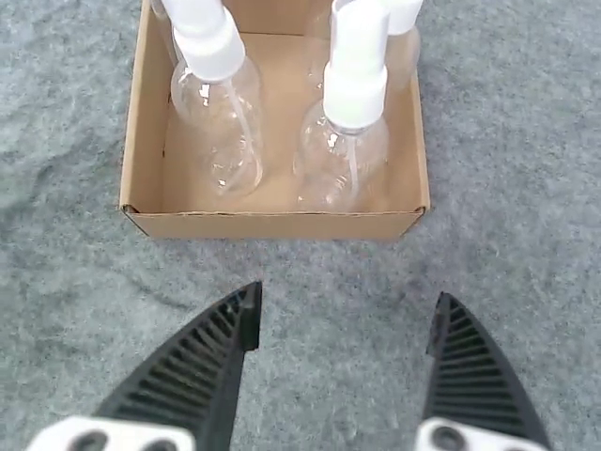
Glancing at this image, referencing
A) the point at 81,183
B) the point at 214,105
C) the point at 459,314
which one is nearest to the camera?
the point at 459,314

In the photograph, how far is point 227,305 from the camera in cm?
11.9

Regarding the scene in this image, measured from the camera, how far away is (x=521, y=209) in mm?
275

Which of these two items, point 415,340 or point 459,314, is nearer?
point 459,314

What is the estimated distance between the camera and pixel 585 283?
254 millimetres

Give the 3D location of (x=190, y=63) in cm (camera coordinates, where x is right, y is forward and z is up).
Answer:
(-4.0, 16.2, 6.0)

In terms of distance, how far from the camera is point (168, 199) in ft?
0.874

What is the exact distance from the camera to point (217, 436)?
0.088 meters

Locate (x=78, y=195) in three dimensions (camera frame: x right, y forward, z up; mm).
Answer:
(-136, 265, 17)

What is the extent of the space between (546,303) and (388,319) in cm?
9.3

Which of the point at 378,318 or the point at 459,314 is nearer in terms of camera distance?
the point at 459,314

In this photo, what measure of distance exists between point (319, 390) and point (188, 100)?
0.540 feet

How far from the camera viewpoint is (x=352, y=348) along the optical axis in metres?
0.242

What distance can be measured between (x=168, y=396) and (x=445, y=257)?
0.675 ft

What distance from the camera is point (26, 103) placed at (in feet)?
0.938

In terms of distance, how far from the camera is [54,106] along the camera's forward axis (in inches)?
11.24

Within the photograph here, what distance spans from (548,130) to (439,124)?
0.076m

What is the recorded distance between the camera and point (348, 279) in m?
0.253

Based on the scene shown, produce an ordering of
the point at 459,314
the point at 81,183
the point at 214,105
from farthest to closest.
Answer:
the point at 81,183 → the point at 214,105 → the point at 459,314

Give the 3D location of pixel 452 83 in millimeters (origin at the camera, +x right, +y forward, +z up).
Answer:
(114, 314, 103)

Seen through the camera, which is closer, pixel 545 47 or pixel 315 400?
pixel 315 400

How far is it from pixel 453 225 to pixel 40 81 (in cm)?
28.9

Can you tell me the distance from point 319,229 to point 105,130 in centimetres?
15.9
